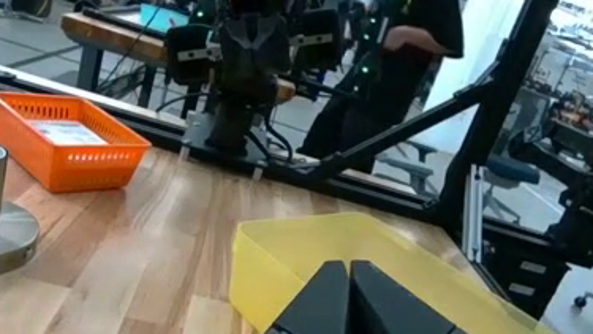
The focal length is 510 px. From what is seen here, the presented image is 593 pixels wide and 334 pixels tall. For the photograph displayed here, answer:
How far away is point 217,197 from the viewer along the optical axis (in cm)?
64.6

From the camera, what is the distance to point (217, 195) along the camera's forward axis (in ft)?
2.14

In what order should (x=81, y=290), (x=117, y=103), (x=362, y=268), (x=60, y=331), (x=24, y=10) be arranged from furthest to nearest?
(x=24, y=10) > (x=117, y=103) > (x=81, y=290) > (x=60, y=331) > (x=362, y=268)

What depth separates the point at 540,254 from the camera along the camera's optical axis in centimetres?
84.0

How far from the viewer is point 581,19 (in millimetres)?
4008

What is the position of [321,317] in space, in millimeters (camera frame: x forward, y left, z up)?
(77, -4, -23)

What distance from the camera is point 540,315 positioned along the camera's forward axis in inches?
34.14

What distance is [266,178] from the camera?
0.77m

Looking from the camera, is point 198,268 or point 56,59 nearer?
point 198,268

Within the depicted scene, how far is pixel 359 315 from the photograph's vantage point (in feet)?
0.28

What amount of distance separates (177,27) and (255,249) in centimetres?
30.3

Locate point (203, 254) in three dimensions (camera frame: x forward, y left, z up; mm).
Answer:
(500, 91, -86)

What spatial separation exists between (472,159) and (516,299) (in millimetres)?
271

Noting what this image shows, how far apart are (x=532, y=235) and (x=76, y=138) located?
72.6 centimetres

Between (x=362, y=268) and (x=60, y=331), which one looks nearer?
(x=362, y=268)

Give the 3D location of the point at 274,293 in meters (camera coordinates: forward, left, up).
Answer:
(0.376, 0.016, -0.094)

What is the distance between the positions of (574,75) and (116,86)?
333.9 centimetres

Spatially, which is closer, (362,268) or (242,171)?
(362,268)

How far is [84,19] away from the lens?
174.3cm

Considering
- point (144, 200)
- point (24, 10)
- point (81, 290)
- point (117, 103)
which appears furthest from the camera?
point (24, 10)

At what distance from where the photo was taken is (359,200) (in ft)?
2.62

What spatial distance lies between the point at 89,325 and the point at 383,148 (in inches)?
20.40

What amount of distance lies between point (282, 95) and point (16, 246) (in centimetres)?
42.5
